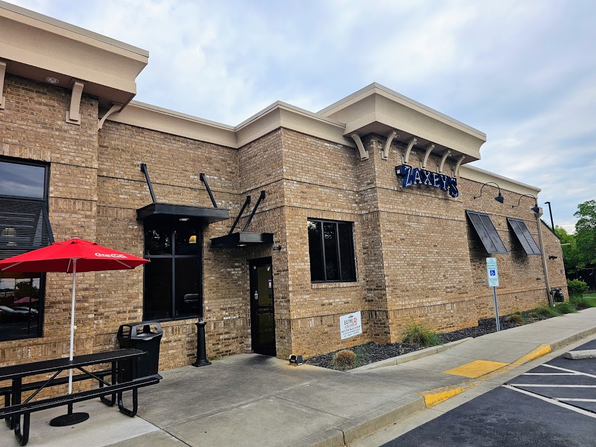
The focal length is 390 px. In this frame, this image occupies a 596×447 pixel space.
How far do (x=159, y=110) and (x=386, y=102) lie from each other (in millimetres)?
6000

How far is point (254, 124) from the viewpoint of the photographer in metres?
10.5

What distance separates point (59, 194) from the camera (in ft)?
23.8

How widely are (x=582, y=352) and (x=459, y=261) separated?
484 cm

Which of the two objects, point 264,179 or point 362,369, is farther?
point 264,179

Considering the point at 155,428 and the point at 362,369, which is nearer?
the point at 155,428

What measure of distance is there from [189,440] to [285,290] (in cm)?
476

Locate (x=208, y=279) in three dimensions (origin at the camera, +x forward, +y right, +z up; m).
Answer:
(9.74, -2.25, -1.40)

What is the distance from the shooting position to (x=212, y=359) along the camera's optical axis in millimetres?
9430

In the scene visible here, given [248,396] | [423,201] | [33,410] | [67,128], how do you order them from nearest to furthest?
[33,410], [248,396], [67,128], [423,201]

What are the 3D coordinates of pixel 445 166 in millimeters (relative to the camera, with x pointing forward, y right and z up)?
(13898, 5294, 2036)

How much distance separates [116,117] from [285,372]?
684cm

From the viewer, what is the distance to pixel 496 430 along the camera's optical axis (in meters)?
4.83

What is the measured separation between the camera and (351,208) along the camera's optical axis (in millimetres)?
11078

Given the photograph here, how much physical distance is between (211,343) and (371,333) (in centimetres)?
429

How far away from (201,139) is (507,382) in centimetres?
882

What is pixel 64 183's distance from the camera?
734cm

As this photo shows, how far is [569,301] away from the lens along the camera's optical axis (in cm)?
1961

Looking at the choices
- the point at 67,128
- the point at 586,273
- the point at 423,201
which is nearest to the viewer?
the point at 67,128

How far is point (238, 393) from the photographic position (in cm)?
658

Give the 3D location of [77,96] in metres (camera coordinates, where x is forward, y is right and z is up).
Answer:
(7.61, -4.34, 2.49)

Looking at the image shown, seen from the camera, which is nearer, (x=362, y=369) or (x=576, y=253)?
(x=362, y=369)

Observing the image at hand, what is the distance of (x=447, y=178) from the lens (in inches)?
521
